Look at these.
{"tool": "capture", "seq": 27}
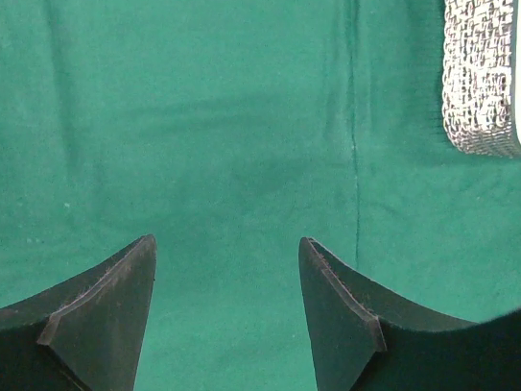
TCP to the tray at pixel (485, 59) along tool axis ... 143 millimeters.
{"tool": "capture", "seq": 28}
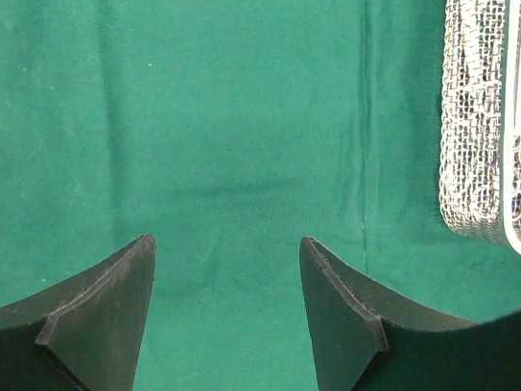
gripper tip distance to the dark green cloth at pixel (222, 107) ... 132 millimeters.
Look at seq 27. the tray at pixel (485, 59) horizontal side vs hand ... Right.
